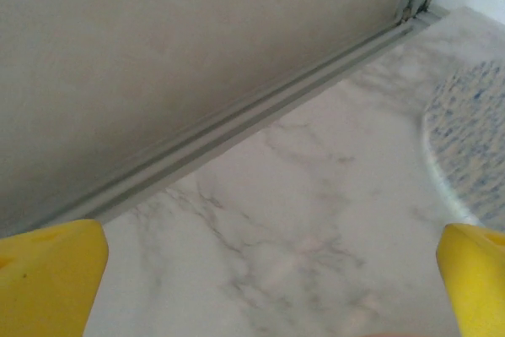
Is the gripper going to be short of the speckled plate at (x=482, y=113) even after moving 53 centimeters in the direction it points? Write 1 for yes and 0 for no.
Answer: 0
With respect to the gripper, is the speckled plate located on the left or on the right?
Answer: Right
